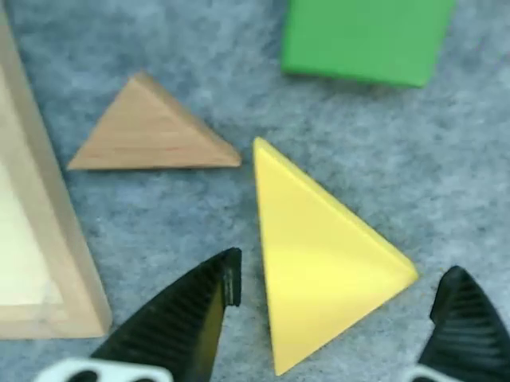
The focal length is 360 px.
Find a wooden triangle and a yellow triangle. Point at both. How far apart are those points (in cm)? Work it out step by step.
Wooden triangle: at (152, 131), depth ≈ 9.4 cm
Yellow triangle: at (319, 255), depth ≈ 10.4 cm
Offset across the image ≈ 5.6 cm
Depth offset = 10.4 − 9.4 = 1.0 cm
Total distance = √(offset across the image² + depth offset²) = √(5.6² + 1.0²) = 5.7 cm
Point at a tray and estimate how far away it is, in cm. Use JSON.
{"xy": [48, 231], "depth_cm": 11.0}
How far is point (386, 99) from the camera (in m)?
0.096
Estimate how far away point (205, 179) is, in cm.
10.9
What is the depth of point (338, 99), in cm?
9.7
